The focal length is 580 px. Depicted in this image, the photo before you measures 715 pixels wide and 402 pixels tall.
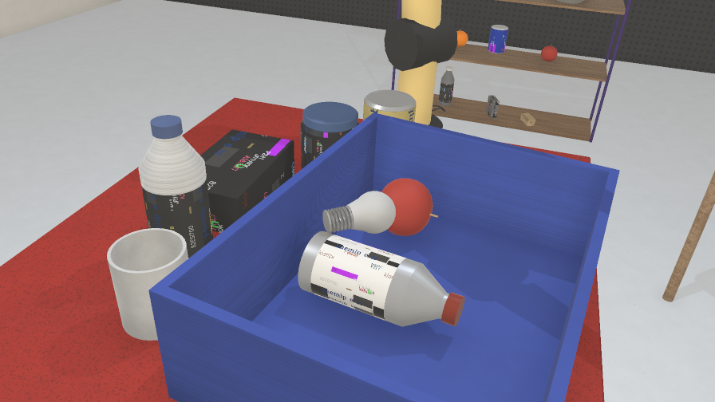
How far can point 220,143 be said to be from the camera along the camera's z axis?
0.80m

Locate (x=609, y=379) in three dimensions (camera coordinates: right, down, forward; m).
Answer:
(0.589, 0.417, 1.359)

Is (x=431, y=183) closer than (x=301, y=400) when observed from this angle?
No

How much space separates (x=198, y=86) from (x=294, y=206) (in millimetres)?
2410

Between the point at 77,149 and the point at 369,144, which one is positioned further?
the point at 77,149

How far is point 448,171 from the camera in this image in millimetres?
727

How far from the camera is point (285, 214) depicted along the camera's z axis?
0.58m

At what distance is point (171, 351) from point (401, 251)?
1.013ft

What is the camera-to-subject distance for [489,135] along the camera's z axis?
2492mm

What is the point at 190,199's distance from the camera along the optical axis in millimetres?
606

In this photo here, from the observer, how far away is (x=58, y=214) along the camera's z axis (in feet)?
6.04

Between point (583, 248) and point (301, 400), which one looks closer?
point (301, 400)

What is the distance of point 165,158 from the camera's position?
58.5 cm

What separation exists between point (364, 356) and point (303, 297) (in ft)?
0.33

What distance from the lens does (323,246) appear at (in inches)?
23.05

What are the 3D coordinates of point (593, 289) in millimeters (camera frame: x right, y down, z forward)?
(264, 99, 651)
